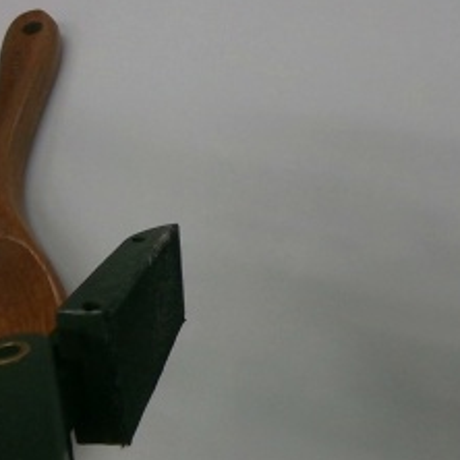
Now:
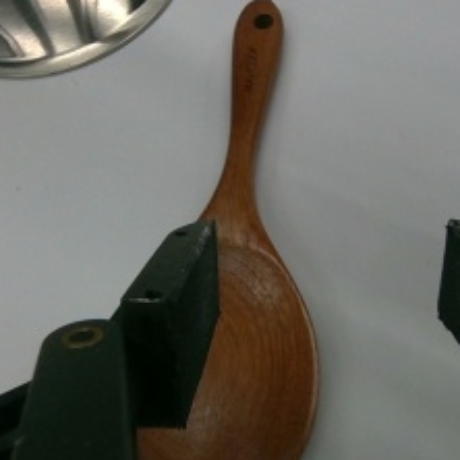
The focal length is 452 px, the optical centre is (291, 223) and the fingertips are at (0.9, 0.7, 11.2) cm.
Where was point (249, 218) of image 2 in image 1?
out of view
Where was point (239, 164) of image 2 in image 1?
out of view
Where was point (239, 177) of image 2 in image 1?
out of view
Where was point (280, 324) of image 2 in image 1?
[31, 308]
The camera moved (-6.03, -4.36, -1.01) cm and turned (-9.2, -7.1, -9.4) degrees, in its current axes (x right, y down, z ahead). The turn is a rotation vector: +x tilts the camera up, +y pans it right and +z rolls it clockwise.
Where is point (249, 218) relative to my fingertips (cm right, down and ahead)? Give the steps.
In image 1: out of view, so can't triangulate
Estimated depth ≈ 17.1 cm
Right of the camera = (x - centre x) · depth / focal length = (249 - 291) · 17.1 / 452 = -1.6 cm
Down from the camera = (y - centre y) · depth / focal length = (218 - 223) · 17.1 / 452 = -0.2 cm
From the fingertips = (right, down, depth) - fingertips = (-1.6, -0.2, 17.1) - (0.9, 0.7, 11.2) = (-2.5, -0.9, 5.9) cm
Between the fingers? no
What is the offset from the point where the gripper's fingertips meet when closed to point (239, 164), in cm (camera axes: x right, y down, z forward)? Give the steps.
In image 1: out of view, so can't triangulate
Estimated depth ≈ 18.0 cm
Right of the camera = (x - centre x) · depth / focal length = (239 - 291) · 18.0 / 452 = -2.1 cm
Down from the camera = (y - centre y) · depth / focal length = (164 - 223) · 18.0 / 452 = -2.3 cm
From the fingertips = (right, down, depth) - fingertips = (-2.1, -2.3, 18.0) - (0.9, 0.7, 11.2) = (-3.0, -3.0, 6.8) cm
Between the fingers? no
